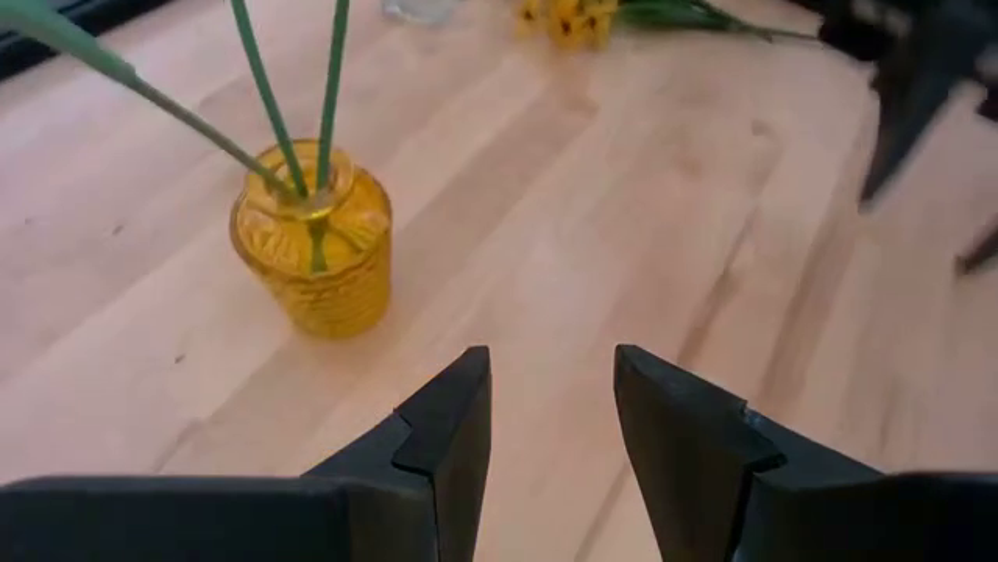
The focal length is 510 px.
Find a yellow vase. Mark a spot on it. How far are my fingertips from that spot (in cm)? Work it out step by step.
Where the fingertips would meet: pixel (549, 374), depth: about 11.0 cm
Yellow vase: pixel (323, 273), depth: about 22.3 cm
Forward = object depth - fingertip depth = 22.3 - 11.0 = 11.3 cm
Right of the fingertips: about -8.9 cm
Down from the fingertips: about -2.4 cm
Total distance = sqrt(forward^2 + right^2 + down^2) = sqrt(11.3^2 + (-8.9)^2 + (-2.4)^2) = 14.6 cm
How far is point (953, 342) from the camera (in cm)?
32.8
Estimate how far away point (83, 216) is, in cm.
30.5
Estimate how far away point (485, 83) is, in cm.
41.1
